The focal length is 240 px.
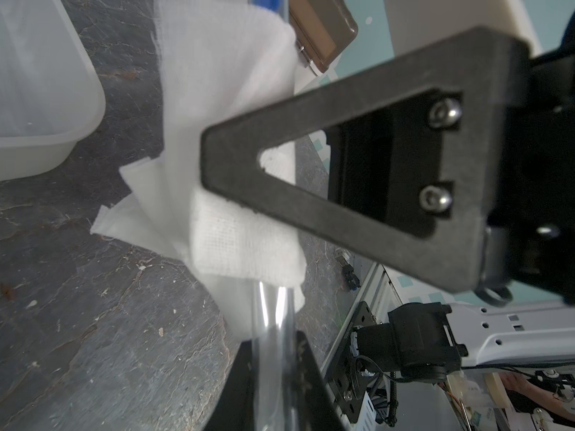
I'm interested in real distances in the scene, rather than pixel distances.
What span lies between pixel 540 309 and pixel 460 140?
374 mm

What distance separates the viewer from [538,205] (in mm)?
68

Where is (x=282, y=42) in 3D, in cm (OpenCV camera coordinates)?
(-0.2, -5.2, 7.6)

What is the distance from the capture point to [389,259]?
0.07 metres

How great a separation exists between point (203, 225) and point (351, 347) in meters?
0.40

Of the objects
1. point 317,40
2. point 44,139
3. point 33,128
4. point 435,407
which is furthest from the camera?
point 435,407

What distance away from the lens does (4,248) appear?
0.15 meters

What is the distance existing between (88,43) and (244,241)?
1.085 ft

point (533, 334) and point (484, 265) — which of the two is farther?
point (533, 334)

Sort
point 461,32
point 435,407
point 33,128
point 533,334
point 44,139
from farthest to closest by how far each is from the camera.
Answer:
point 435,407, point 533,334, point 33,128, point 44,139, point 461,32

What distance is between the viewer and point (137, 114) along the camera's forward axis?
10.35 inches

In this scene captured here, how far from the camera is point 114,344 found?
0.17 meters

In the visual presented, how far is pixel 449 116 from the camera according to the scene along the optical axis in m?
0.07

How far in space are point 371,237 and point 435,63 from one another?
45mm

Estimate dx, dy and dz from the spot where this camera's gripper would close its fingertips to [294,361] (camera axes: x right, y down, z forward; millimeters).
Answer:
(8, -5, -19)

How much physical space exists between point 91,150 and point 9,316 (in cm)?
13.6

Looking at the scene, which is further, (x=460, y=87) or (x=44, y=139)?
(x=44, y=139)

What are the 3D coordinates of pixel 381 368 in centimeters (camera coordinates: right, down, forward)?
(13.6, 21.1, 37.0)

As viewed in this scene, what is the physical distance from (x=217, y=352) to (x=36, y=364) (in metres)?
0.13

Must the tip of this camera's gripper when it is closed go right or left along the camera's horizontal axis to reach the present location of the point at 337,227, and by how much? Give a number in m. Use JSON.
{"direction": "right", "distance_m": 0.020}

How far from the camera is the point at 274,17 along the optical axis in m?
0.07

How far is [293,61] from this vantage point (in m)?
0.08

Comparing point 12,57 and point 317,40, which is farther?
point 317,40

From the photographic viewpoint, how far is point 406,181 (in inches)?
3.02

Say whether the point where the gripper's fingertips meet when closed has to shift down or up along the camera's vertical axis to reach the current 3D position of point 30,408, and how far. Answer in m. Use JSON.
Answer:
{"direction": "down", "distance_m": 0.057}

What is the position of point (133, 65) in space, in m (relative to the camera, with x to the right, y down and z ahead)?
(-0.194, -0.176, 0.285)

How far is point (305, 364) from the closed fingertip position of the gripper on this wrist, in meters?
0.02
